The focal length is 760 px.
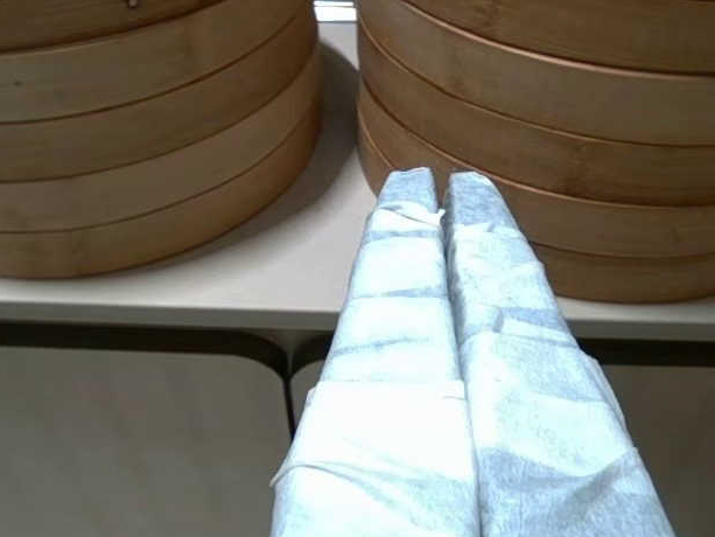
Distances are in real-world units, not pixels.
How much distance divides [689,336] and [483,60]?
0.17 metres

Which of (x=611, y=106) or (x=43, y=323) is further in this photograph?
(x=43, y=323)

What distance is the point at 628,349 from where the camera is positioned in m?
0.37

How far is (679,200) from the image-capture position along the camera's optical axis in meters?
0.31

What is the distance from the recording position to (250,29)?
0.33 m

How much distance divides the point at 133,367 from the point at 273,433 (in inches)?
3.38

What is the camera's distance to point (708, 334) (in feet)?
1.16

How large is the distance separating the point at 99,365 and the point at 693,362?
0.970ft

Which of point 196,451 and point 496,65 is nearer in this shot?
point 496,65

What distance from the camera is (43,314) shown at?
372 mm

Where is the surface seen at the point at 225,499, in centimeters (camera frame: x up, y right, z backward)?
(-14.3, -8.1, -48.3)

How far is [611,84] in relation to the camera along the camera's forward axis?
0.28 meters

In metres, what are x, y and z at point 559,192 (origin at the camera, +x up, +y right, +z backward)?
(0.032, 0.085, -0.315)

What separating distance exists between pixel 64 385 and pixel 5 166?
0.14 meters

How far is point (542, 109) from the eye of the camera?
29.1 centimetres

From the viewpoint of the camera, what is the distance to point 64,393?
1.360ft

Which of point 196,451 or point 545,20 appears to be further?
point 196,451

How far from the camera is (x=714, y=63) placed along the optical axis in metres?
0.27

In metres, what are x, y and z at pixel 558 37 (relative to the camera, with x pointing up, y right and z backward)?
(0.084, 0.073, -0.269)

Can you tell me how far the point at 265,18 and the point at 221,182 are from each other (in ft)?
0.27

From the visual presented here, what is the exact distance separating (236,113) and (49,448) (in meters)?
0.24
